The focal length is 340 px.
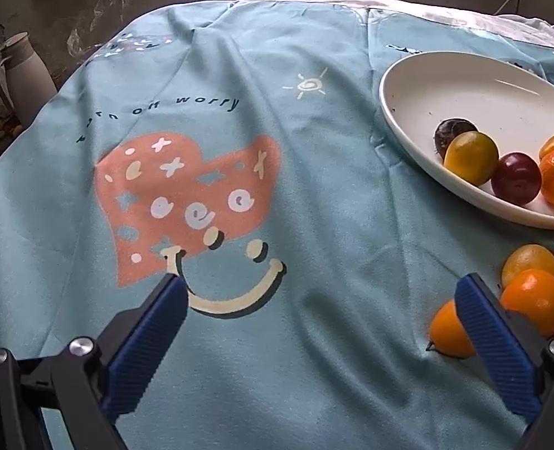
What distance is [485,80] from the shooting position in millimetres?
306

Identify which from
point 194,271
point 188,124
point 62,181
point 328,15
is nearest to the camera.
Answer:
point 194,271

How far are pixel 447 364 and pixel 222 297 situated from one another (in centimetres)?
12.8

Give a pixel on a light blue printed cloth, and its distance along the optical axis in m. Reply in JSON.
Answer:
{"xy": [265, 138], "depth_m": 0.239}

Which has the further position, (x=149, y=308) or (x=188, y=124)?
(x=188, y=124)

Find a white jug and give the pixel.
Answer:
(28,71)

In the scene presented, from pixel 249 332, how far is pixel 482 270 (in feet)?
0.479

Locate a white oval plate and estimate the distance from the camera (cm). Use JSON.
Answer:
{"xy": [486, 88], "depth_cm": 30.4}

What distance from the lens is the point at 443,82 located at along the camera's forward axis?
0.308 meters

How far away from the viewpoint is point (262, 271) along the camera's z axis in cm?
20.1

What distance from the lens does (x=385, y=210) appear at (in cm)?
22.2

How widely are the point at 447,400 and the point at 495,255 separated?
0.103 m

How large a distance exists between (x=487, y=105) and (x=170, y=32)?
448 mm

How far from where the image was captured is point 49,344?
6.60 inches

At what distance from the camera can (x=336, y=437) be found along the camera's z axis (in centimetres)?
13.7

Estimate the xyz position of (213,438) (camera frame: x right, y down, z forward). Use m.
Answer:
(-0.033, 0.104, 0.142)

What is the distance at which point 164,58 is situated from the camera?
380 millimetres

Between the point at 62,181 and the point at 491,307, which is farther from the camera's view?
the point at 62,181

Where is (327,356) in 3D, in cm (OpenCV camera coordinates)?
(2.3, 6.6, 16.0)

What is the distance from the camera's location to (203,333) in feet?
0.574
